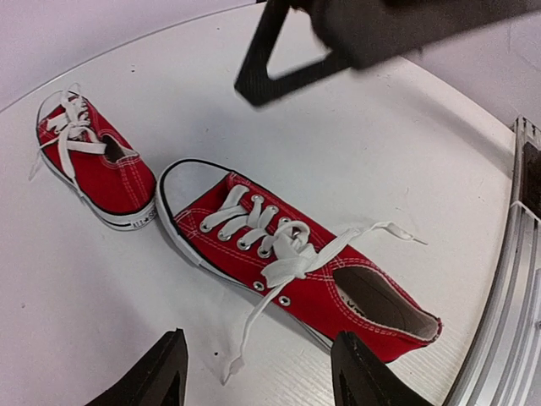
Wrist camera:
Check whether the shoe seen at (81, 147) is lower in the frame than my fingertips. no
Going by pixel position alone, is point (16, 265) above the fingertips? yes
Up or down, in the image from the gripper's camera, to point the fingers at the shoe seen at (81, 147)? up
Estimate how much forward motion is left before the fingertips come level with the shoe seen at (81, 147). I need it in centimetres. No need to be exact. approx. 17 centimetres
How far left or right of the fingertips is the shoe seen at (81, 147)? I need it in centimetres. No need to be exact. left 18 centimetres
